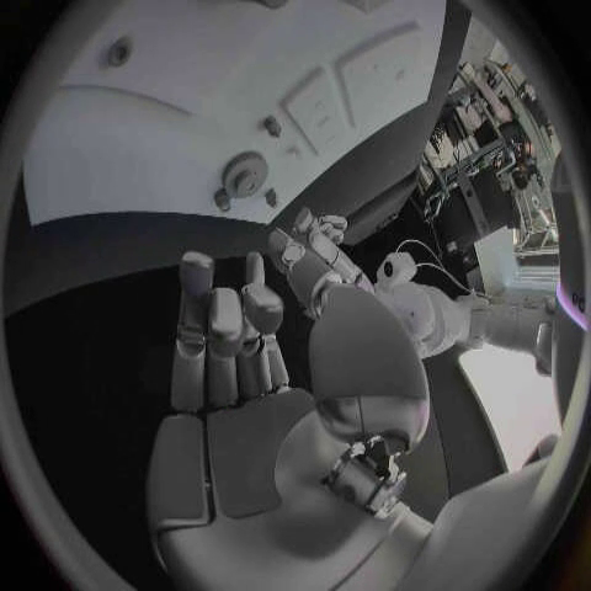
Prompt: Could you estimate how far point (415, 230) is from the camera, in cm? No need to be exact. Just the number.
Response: 206

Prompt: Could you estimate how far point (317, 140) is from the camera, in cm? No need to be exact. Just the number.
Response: 19

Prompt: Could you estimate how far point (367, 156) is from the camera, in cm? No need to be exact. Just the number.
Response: 29

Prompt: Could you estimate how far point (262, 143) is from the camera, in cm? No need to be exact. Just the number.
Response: 16

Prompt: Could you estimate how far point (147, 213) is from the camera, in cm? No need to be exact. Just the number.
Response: 15

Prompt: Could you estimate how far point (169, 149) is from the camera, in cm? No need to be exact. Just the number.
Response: 10

